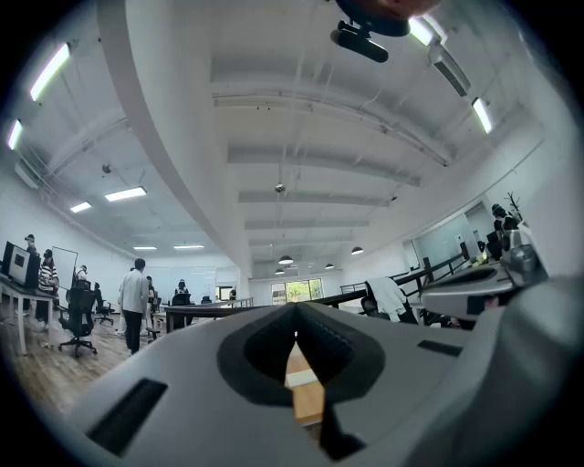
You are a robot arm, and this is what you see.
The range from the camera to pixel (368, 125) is 6.0 ft.
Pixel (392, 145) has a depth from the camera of 8.0 ft.
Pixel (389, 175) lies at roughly 10.6 ft from the camera.
